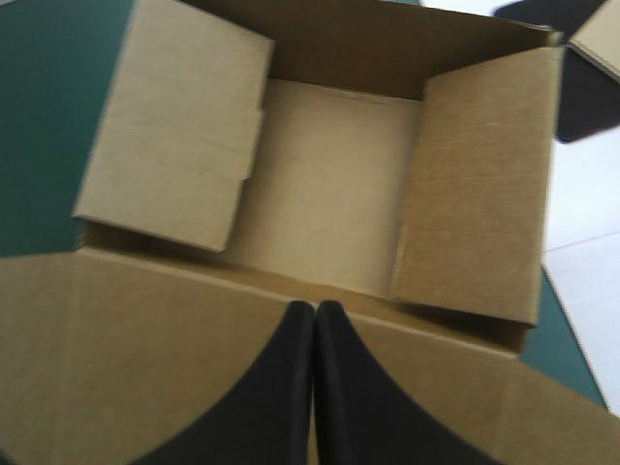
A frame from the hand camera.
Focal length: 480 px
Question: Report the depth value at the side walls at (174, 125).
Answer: 29.1 centimetres.

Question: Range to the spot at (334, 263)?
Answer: 35.3 centimetres.

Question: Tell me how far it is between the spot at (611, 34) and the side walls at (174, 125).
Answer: 37.7 centimetres.

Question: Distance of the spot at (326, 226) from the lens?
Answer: 36.0 centimetres.

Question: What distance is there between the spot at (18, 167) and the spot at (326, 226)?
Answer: 30.0 centimetres.

